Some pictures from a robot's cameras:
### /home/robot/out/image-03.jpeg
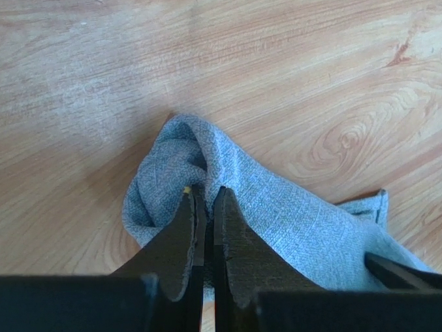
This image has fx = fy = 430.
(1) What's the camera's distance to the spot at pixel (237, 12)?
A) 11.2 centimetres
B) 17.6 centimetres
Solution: B
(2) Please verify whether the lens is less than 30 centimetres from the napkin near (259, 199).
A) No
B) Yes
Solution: B
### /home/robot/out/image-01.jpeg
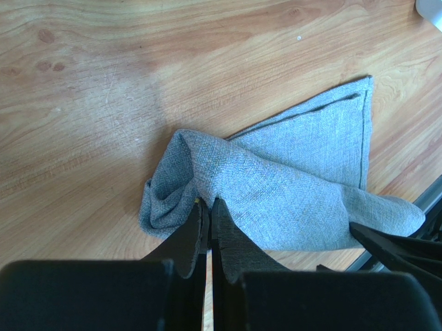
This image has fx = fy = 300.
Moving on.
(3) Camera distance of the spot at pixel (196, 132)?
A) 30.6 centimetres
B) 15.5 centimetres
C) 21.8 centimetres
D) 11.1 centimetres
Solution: B
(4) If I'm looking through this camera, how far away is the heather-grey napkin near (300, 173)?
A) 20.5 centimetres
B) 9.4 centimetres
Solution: A
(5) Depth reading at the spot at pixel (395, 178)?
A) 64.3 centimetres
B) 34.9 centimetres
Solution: B
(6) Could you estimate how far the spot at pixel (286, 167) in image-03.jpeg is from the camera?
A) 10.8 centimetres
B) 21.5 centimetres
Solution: B
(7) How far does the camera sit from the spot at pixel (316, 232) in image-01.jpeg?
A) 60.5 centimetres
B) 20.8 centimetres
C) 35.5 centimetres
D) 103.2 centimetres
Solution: B
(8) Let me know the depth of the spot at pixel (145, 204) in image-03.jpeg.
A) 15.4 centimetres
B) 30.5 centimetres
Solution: A
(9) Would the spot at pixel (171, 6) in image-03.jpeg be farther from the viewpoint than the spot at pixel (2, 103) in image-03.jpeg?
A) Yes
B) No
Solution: A
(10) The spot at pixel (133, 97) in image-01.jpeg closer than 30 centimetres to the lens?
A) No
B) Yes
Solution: B
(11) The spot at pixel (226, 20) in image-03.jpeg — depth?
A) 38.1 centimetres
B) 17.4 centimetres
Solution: B
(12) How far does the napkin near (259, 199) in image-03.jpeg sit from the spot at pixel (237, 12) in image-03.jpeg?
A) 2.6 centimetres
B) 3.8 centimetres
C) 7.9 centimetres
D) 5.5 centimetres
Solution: C
